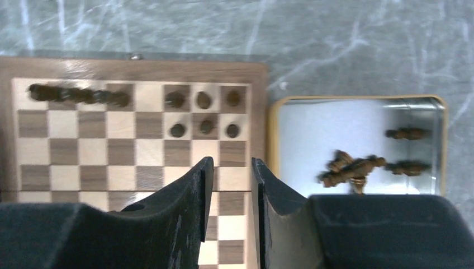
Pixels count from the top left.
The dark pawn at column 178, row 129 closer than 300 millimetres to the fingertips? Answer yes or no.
yes

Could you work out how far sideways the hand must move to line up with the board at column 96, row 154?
15.3 centimetres to the left, approximately.

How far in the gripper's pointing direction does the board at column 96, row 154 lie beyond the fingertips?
The board at column 96, row 154 is 7.0 centimetres ahead.

